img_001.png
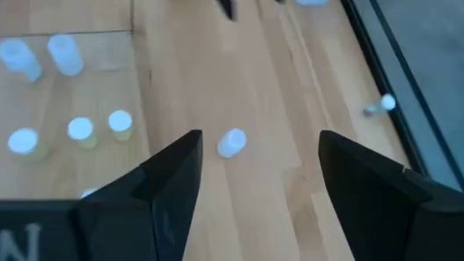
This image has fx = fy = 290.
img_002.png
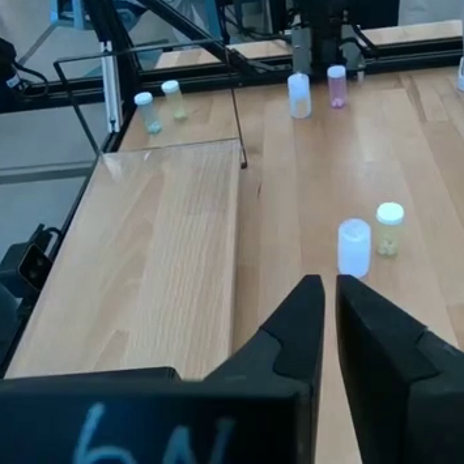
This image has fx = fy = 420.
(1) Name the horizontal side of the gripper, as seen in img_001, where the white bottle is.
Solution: left
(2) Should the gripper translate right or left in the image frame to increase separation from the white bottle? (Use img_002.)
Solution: left
